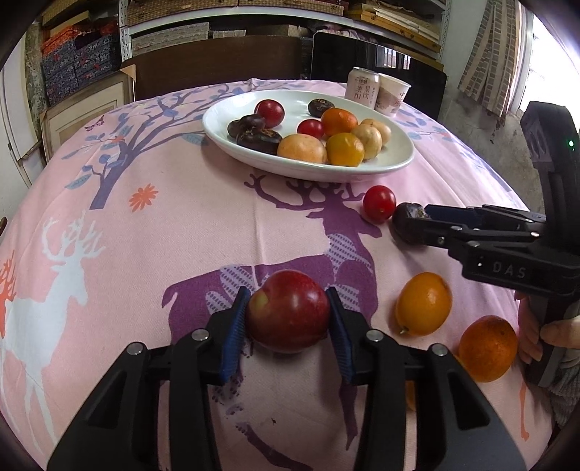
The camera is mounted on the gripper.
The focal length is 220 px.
- the surface at (227,303)-to-surface at (400,200) depth gap: 3.0 inches
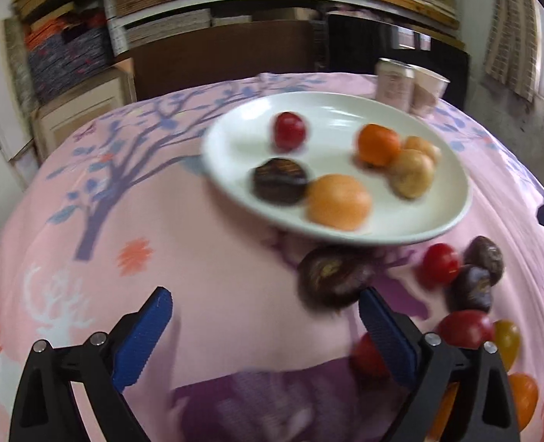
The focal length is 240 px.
- the surface at (415,122)-to-surface at (299,53) depth gap: 25.2 inches
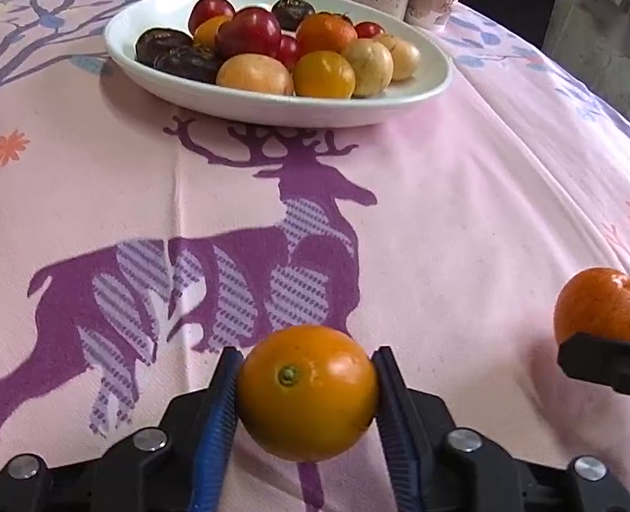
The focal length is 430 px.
- the surface at (23,378)-to-surface at (50,54) depth gap: 5.9 inches
